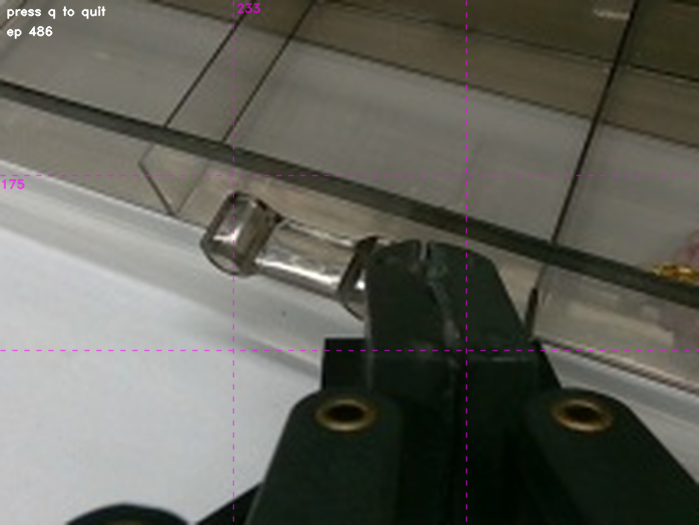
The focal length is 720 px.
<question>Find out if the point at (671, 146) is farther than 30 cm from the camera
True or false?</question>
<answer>False.</answer>
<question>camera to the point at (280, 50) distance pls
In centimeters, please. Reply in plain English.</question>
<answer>Measured from the camera, the point at (280, 50) is 16.6 cm away.</answer>
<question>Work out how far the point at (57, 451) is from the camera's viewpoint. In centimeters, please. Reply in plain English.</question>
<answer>The point at (57, 451) lies at roughly 12.5 cm from the camera.</answer>
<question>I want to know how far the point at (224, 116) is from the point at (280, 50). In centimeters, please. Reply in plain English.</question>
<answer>In the real scene, the point at (224, 116) and the point at (280, 50) are separated by 2.2 cm, point to point.</answer>
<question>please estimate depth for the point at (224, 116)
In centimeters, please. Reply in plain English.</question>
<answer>The distance between the lens and the point at (224, 116) is 15.8 cm.</answer>
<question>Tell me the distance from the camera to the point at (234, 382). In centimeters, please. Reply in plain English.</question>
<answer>The point at (234, 382) sits 12.7 cm from the camera.</answer>
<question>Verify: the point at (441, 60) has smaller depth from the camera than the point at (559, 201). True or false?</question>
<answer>False.</answer>
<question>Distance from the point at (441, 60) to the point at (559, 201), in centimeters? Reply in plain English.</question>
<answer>Straight-line distance, the point at (559, 201) to the point at (441, 60): 4.4 cm.</answer>
